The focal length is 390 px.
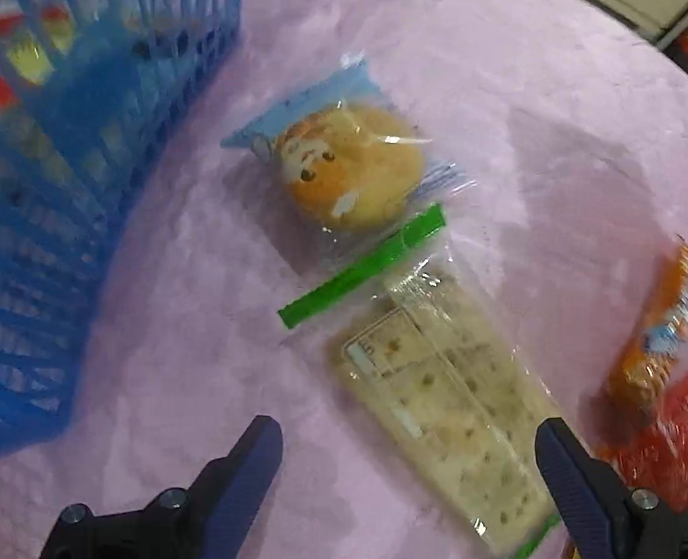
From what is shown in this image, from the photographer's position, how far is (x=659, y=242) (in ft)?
0.470

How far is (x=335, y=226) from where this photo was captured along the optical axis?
0.398ft

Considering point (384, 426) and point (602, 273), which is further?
point (602, 273)

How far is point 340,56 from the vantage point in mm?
154

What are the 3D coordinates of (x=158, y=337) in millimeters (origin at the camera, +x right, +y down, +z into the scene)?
(-63, 18, 117)

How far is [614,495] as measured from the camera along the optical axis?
57 millimetres

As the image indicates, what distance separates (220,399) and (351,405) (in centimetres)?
4.2

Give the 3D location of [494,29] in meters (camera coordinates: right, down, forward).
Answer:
(0.077, -0.147, 0.172)

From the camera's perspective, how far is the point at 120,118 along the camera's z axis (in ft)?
0.371

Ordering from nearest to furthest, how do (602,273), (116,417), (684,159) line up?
(116,417) < (602,273) < (684,159)

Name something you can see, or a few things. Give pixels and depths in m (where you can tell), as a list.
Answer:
- round bun packet (351, 165): 0.114 m
- blue lattice plastic basket (13, 223)

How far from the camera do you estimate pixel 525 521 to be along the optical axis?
105mm

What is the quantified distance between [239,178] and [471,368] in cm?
10.6

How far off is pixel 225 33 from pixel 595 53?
22.4cm

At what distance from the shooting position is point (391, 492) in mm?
108

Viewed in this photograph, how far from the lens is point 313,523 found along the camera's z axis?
103 mm

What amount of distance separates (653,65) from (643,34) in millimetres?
1338

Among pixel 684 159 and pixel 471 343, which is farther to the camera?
pixel 684 159
